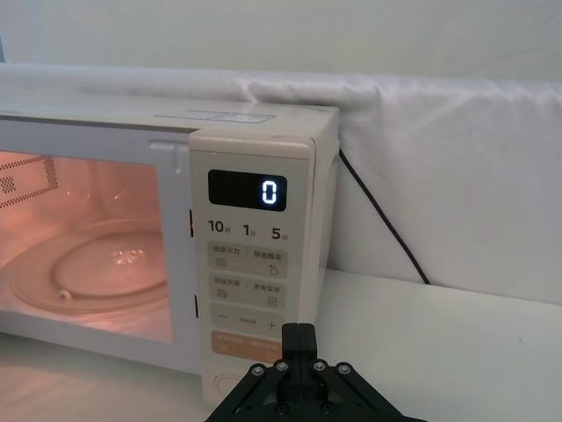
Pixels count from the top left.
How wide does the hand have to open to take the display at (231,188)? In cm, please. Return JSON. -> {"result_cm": 2.3}
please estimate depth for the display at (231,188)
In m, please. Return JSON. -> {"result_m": 0.224}
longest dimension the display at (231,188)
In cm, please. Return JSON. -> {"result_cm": 5.1}
